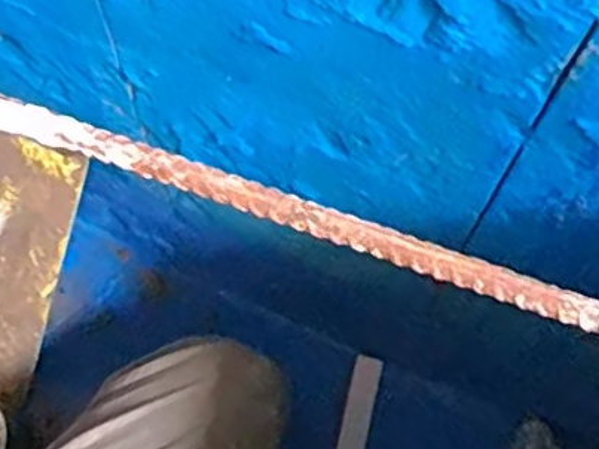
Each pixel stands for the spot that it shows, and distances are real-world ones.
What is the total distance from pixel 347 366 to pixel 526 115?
0.59 m

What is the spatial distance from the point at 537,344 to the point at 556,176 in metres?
0.49

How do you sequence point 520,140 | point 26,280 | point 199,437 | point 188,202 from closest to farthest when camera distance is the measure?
point 520,140, point 199,437, point 26,280, point 188,202

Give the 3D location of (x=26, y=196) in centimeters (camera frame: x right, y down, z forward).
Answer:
(-27.0, -2.7, 82.3)

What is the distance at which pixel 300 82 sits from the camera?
1.673 ft

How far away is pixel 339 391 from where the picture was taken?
96.9 centimetres

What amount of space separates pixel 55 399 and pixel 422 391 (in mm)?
436

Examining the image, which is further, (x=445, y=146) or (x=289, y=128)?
(x=289, y=128)

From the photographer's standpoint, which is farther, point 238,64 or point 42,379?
point 42,379

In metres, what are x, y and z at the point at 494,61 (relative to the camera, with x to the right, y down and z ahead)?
(0.094, -0.078, 0.407)

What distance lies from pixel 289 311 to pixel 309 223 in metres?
0.76

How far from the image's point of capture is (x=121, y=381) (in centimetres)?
76.6

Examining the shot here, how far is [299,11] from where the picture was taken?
0.44 metres

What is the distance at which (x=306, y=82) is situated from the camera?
506 millimetres

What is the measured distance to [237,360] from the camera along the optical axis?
30.69 inches

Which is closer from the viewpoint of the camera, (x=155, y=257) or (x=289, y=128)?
(x=289, y=128)

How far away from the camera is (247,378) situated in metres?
0.76

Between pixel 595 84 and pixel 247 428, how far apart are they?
1.448ft

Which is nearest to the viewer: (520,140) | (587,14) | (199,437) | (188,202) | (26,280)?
(587,14)

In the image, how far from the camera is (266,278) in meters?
0.98

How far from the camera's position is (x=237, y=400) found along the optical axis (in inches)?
28.76

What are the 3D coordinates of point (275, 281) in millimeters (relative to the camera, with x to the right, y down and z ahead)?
(-28, 67, 986)

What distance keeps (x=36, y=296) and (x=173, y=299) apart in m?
0.18
